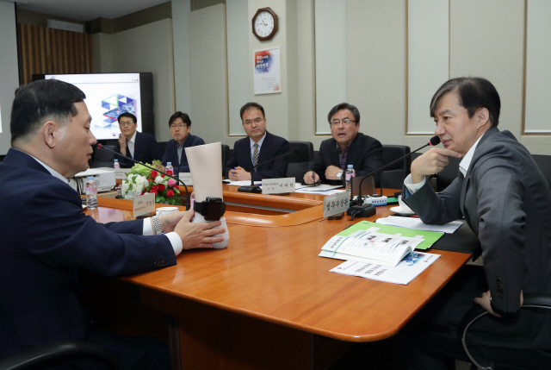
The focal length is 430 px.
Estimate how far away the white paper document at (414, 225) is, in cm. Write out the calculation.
Edges: (375, 220), (459, 227)
Actual size: about 35.9 cm
Size in pixels = sqrt((459 - 375)^2 + (227 - 220)^2) = 84 px
Distance = focal length * actual size / size in pixels = 430 * 35.9 / 84 = 183.8 cm
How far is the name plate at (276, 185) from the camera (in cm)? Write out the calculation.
Edges: (261, 187), (295, 185)
Actual size: about 22.3 cm
Size in pixels = sqrt((295 - 261)^2 + (187 - 185)^2) = 34 px
Distance = focal length * actual size / size in pixels = 430 * 22.3 / 34 = 282.0 cm
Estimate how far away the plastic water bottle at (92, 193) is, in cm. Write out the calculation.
Edges: (90, 176), (92, 209)
Actual size: about 19.3 cm
Size in pixels = sqrt((92 - 90)^2 + (209 - 176)^2) = 33 px
Distance = focal length * actual size / size in pixels = 430 * 19.3 / 33 = 251.5 cm
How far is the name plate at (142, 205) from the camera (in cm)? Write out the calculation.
Edges: (147, 193), (147, 215)
Actual size: about 11.6 cm
Size in pixels = 215 - 193 = 22 px
Distance = focal length * actual size / size in pixels = 430 * 11.6 / 22 = 226.7 cm
